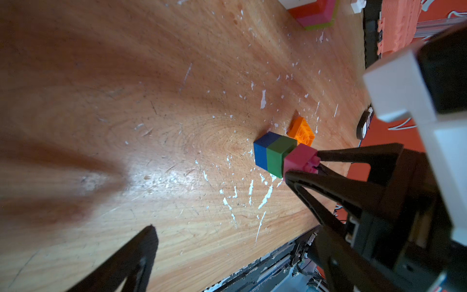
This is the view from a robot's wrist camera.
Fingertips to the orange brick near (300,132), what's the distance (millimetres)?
roughly 184 millimetres
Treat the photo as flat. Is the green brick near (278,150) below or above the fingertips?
above
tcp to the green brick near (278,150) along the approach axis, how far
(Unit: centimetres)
roughly 8.4 centimetres
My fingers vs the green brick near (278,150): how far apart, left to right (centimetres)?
right: 4.3 centimetres
